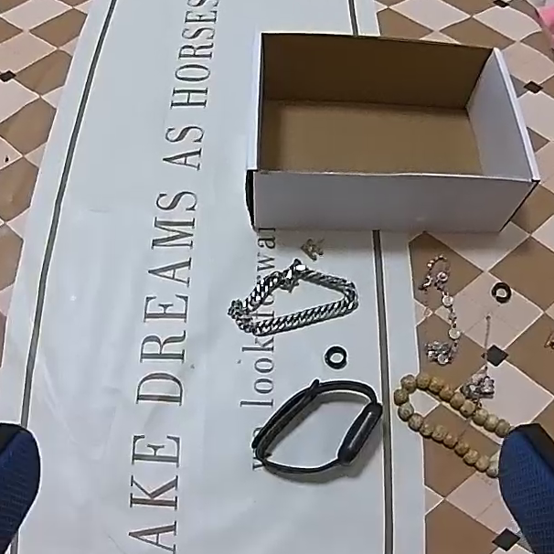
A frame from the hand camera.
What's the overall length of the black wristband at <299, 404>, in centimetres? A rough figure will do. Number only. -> 7
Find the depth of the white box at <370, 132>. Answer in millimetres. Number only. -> 415
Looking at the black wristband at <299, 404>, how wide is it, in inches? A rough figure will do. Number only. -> 2
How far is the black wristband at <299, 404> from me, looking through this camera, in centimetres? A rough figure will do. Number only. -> 32
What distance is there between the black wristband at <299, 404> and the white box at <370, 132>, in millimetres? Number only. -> 213
